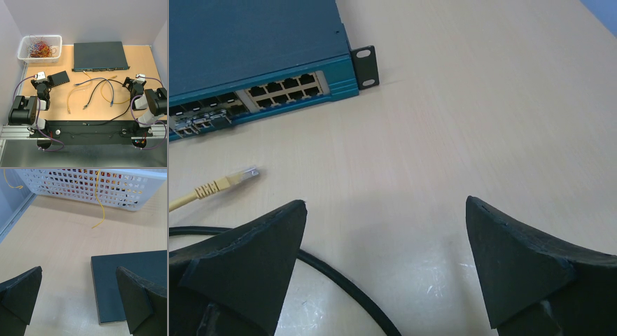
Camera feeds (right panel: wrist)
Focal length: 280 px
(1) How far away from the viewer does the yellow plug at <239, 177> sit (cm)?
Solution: About 20.9 centimetres
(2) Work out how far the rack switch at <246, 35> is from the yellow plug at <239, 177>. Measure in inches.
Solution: About 5.0 inches
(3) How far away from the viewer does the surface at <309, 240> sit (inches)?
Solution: About 7.6 inches
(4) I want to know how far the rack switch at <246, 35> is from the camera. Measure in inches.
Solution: About 9.4 inches
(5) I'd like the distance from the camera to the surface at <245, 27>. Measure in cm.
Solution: About 24.4 centimetres
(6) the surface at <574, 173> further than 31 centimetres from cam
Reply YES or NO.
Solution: NO
